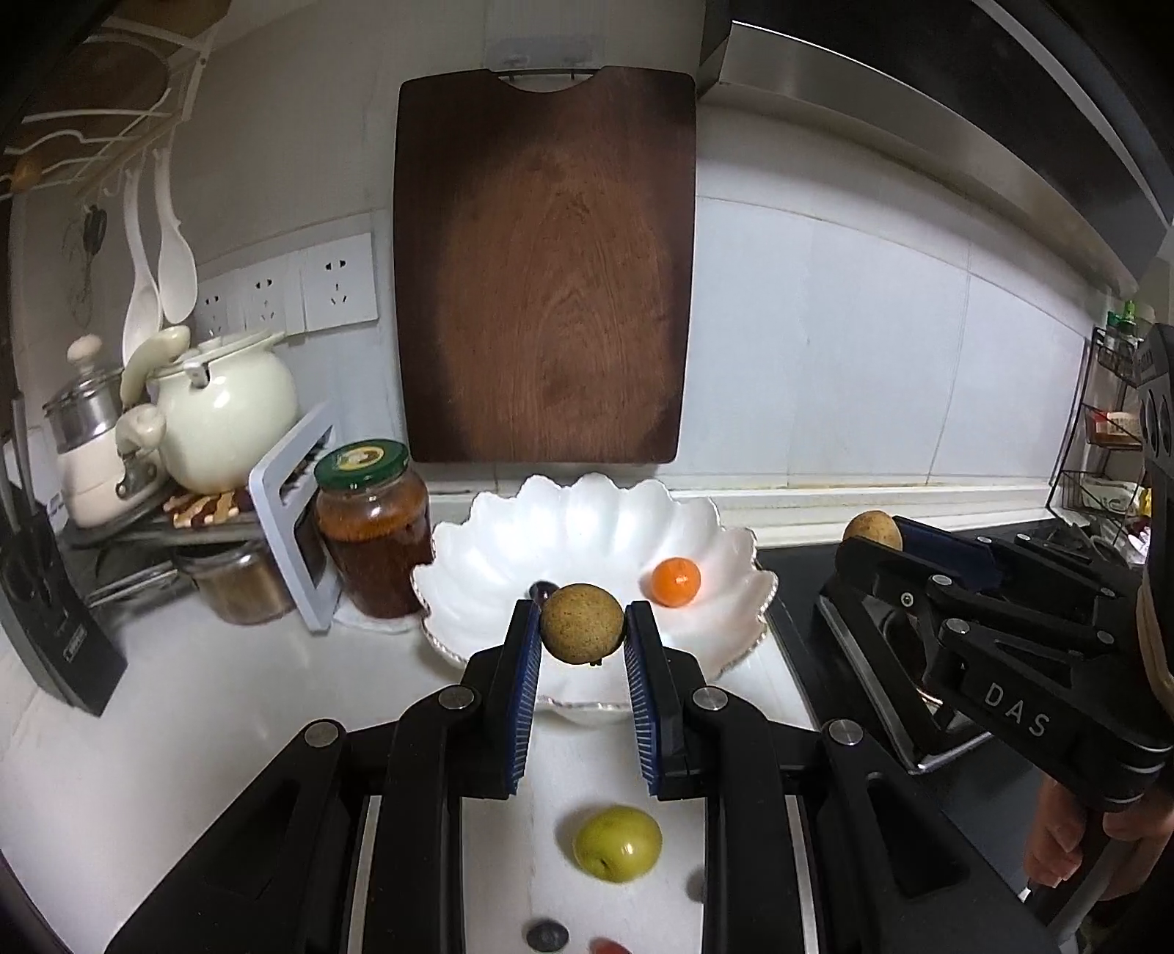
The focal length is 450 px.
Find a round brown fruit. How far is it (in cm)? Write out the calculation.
Position in the image: (580, 614)
Endpoints: (581, 583), (581, 663)
Apparent span = 663 − 583 = 80 px
Real span ≈ 2.1 cm
Distance from the camera = focal length × real span ÷ apparent span = 450 × 2.1 ÷ 80 = 11.8 cm
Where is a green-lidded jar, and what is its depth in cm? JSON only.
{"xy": [373, 501], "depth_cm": 32.6}
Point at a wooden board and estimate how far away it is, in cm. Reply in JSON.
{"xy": [544, 213], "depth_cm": 32.9}
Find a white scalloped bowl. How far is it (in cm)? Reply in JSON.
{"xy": [593, 531], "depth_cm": 46.6}
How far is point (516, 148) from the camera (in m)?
0.30
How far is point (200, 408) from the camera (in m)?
0.27
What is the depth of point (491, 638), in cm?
34.5
